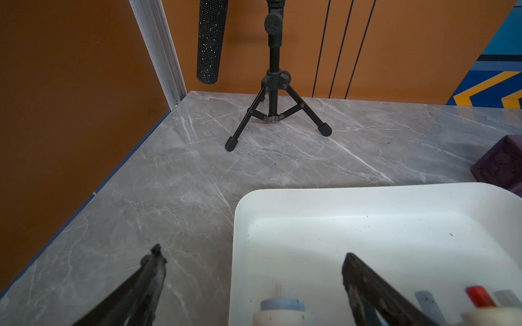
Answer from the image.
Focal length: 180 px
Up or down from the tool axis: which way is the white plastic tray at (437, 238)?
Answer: down
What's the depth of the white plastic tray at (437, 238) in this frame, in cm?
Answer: 18.6
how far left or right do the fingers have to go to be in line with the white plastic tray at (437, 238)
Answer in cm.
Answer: right 18.6
